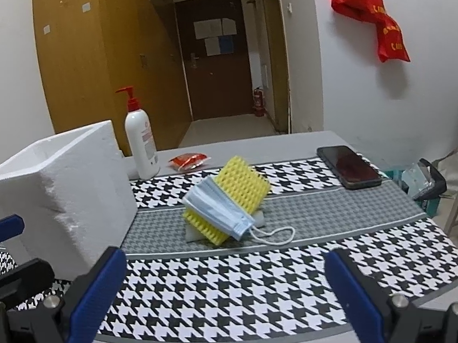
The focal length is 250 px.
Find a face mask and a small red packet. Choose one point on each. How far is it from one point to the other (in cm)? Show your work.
Face mask: at (207, 200), depth ~ 30.1 cm
Small red packet: at (185, 162), depth ~ 50.4 cm
Difference in the image plane ~ 8.6 cm
Depth difference = 50.4 - 30.1 = 20.3 cm
Straight-line distance = sqrt(difference in the image plane**2 + depth difference**2) = sqrt(8.6**2 + 20.3**2) = 22.0 cm
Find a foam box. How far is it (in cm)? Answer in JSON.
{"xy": [67, 184], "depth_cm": 22.3}
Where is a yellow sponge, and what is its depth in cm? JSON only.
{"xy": [245, 186], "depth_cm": 32.5}
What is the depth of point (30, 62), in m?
1.154
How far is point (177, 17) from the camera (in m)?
3.210
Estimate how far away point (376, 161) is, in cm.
144.2
